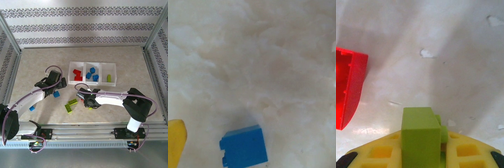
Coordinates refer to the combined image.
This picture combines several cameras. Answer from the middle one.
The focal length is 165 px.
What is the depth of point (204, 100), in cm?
19.1
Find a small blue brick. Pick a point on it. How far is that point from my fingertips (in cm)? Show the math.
Where the fingertips would meet: pixel (267, 129), depth ≈ 9.4 cm
Small blue brick: pixel (244, 148), depth ≈ 15.7 cm
Forward = object depth - fingertip depth = 15.7 - 9.4 = 6.3 cm
Right of the fingertips ≈ -2.2 cm
Down from the fingertips ≈ 4.2 cm
Distance = √(forward² + right² + down²) = √(6.3² + (-2.2)² + 4.2²) = 7.9 cm
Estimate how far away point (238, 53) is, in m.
0.208
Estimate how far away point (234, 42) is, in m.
0.210
